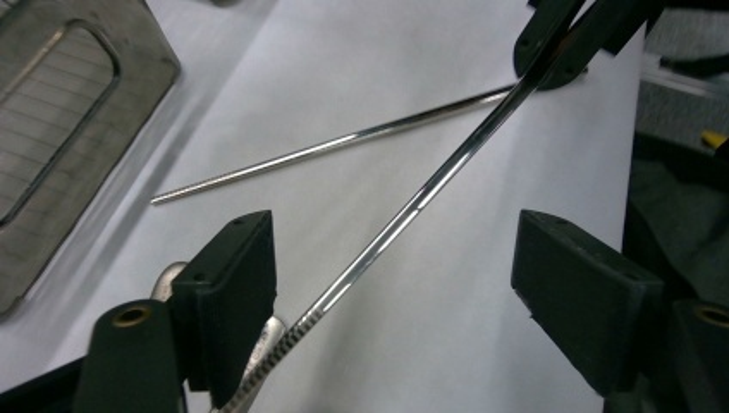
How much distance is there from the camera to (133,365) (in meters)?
0.052

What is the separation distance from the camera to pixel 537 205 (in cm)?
18.1

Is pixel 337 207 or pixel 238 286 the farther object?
pixel 337 207

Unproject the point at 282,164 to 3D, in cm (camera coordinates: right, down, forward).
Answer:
(-4.1, -2.1, 18.6)

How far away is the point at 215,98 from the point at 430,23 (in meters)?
0.134

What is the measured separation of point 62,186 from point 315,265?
11.2cm

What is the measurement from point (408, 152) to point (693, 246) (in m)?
0.190

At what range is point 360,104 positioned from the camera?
201mm

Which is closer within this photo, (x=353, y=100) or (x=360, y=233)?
(x=360, y=233)

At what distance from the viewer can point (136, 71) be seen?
0.173 meters

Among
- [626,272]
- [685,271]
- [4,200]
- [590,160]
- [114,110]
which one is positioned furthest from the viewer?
[685,271]

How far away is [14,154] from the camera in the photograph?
0.144 meters

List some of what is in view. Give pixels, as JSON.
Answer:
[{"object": "held chopstick", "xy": [446, 172]}]

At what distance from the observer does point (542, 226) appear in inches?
3.41

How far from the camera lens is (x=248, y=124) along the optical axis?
0.194 meters

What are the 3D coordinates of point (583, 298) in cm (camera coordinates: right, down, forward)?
(4.3, 1.8, 7.3)

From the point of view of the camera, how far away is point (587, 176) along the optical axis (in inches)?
7.41

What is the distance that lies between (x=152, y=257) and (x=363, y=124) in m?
0.119
